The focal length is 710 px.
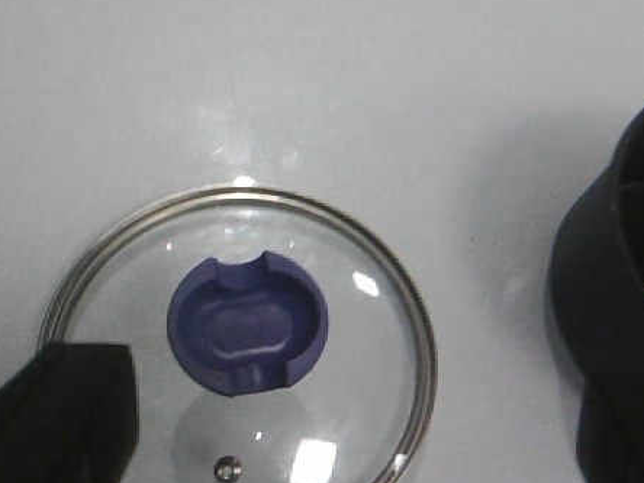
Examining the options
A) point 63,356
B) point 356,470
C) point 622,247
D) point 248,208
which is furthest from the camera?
point 248,208

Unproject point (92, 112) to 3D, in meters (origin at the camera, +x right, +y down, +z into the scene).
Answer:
(-0.117, -0.066, 0.374)

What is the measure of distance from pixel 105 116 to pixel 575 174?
0.834ft

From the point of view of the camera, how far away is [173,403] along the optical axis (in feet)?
1.038

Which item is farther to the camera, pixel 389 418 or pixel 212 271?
pixel 389 418

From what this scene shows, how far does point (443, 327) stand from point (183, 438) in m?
0.130

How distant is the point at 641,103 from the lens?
0.417 m

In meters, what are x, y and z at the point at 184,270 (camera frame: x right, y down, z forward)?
(-0.065, 0.014, 0.343)

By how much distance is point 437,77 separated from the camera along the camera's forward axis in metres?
0.410

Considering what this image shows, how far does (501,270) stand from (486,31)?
160 millimetres

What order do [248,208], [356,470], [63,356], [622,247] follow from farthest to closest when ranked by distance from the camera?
[248,208] > [356,470] > [622,247] > [63,356]

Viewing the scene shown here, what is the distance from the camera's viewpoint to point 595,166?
394 mm

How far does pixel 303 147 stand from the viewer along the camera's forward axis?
1.247 feet

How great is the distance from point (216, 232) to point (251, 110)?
0.075 metres

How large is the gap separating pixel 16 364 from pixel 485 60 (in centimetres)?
29.7

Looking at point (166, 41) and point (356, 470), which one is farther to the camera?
point (166, 41)

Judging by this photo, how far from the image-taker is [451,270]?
1.172 ft

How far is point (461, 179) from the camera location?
0.381 m

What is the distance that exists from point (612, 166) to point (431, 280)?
10.5 centimetres

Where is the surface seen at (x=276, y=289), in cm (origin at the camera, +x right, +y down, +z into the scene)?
(-1.8, 1.9, 28.8)

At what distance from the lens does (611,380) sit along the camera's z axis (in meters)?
0.096

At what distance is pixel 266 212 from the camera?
36.0 centimetres
